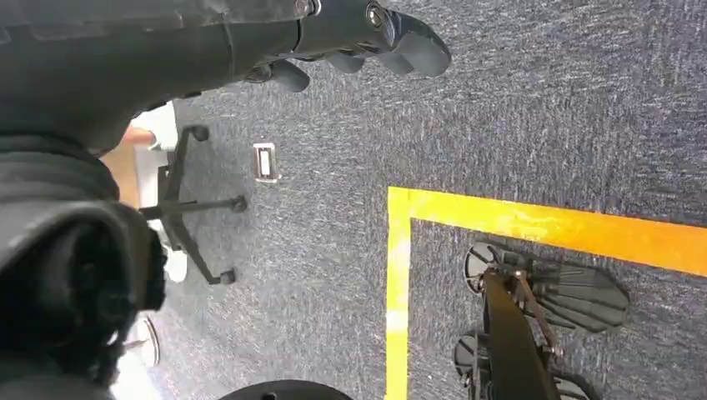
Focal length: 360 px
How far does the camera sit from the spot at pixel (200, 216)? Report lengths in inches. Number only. 34.5
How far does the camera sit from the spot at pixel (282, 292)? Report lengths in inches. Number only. 27.8
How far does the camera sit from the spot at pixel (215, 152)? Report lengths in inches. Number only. 31.9
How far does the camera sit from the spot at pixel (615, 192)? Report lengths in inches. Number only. 14.7
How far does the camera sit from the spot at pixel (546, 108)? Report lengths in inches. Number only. 15.9
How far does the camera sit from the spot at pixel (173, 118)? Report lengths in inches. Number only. 35.3
